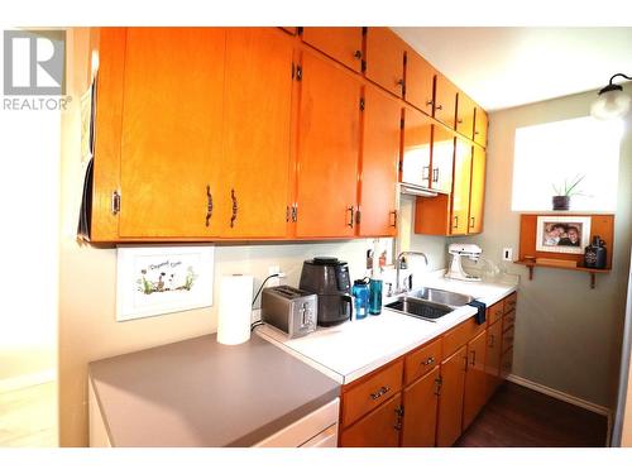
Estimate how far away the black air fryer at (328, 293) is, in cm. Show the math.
Edge pixels: (325, 256), (325, 326)
Real span ≈ 33.8 cm
Span in the image = 326 - 256 = 70 px
Focal length ≈ 290 px
Depth = focal length * real span / span in the image = 290 * 33.8 / 70 = 140.0 cm
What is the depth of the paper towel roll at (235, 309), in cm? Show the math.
Edge pixels: (236, 274), (232, 345)
Real span ≈ 29.1 cm
Span in the image = sqrt((236 - 232)^2 + (345 - 274)^2) = 71 px
Depth = focal length * real span / span in the image = 290 * 29.1 / 71 = 118.9 cm
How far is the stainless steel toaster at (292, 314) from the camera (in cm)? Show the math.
Edge pixels: (260, 311), (317, 311)
Real span ≈ 24.5 cm
Span in the image = 317 - 260 = 57 px
Depth = focal length * real span / span in the image = 290 * 24.5 / 57 = 124.6 cm
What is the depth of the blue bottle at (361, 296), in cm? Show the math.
Edge pixels: (360, 278), (360, 319)
Real span ≈ 21.8 cm
Span in the image = 319 - 278 = 41 px
Depth = focal length * real span / span in the image = 290 * 21.8 / 41 = 154.2 cm
